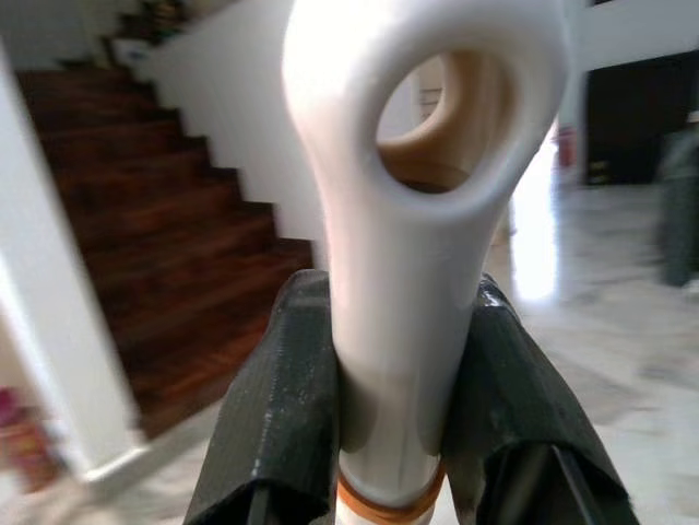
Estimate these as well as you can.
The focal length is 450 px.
The spot at (335, 378) and the spot at (438, 464): distance?
A. 2.8 centimeters
B. 1.3 centimeters
Answer: A. 2.8 centimeters
The spot at (344, 455) and the spot at (1, 231): distance?
A. 111.0 centimeters
B. 71.3 centimeters
C. 45.8 centimeters
Answer: A. 111.0 centimeters
The spot at (439, 336) and the spot at (439, 381): distance?
A. 0.9 centimeters
B. 1.9 centimeters
Answer: A. 0.9 centimeters
